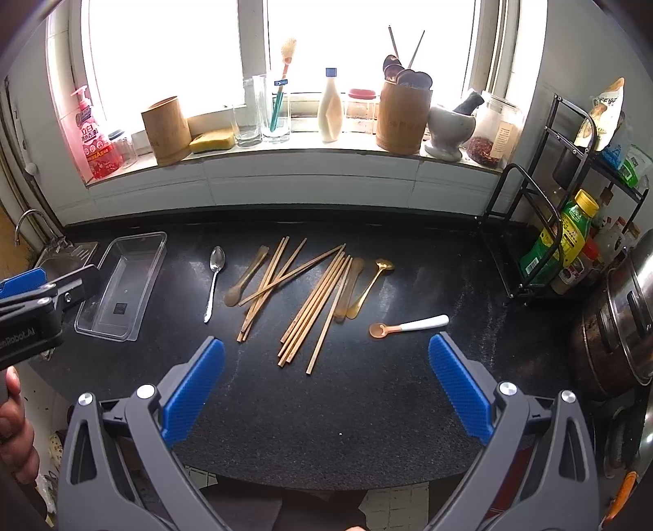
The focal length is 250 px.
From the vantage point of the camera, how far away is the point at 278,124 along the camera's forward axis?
0.433m

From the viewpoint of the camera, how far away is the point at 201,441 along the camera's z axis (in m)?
0.271

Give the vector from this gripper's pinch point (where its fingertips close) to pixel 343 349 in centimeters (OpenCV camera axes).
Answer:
(2.3, 9.1, 24.9)

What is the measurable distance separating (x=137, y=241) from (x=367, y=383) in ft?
1.955

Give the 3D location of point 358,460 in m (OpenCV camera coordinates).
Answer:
(0.042, 0.266, 0.270)

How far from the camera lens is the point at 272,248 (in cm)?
50.8

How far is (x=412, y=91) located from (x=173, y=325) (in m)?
0.590

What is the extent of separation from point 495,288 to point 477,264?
2.72 inches

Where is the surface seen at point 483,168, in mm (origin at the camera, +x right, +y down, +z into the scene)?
(333, -214, 431)

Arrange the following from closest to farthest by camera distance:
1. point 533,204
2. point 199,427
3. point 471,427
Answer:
1. point 471,427
2. point 199,427
3. point 533,204

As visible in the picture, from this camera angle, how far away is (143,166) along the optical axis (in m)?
0.447

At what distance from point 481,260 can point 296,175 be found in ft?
1.477

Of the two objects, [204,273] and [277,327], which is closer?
[277,327]

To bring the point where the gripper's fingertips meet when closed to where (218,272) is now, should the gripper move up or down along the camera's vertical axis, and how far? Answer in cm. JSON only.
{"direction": "up", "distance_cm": 2.9}

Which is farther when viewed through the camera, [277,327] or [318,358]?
[277,327]

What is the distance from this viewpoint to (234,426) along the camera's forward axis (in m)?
0.294

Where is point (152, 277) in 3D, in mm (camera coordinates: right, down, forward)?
(-376, 21, 441)

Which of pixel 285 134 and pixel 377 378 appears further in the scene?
pixel 285 134

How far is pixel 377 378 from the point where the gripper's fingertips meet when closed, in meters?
0.265

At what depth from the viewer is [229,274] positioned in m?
0.465

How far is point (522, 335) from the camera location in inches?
14.87

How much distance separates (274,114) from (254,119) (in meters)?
0.053

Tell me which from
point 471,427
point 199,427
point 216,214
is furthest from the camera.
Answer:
point 216,214

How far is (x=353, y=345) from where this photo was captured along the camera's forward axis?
0.383 metres

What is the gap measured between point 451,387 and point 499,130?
0.524 metres

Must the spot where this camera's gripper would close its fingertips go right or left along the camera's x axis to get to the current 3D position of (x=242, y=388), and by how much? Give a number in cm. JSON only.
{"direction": "left", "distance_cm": 13.1}

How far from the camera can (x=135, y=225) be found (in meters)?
0.555
